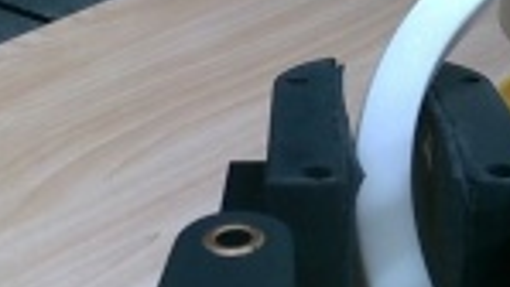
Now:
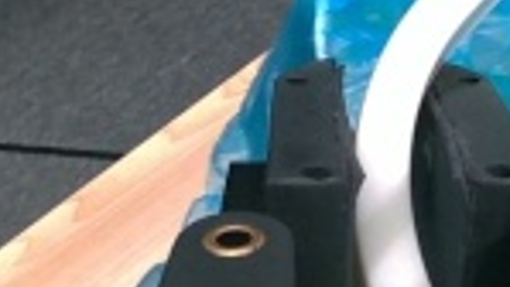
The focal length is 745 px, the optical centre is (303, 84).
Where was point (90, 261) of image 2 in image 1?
out of view
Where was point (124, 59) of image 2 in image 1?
out of view
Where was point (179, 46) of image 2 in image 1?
out of view
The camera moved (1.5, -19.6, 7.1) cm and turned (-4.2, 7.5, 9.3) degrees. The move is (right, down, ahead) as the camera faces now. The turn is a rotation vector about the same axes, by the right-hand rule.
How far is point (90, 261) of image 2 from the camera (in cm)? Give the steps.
Match in image 1: out of view, so can't triangulate
Estimated depth ≈ 41.7 cm
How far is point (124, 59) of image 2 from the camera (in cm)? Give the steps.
Match in image 1: out of view, so can't triangulate
Estimated depth ≈ 127.7 cm
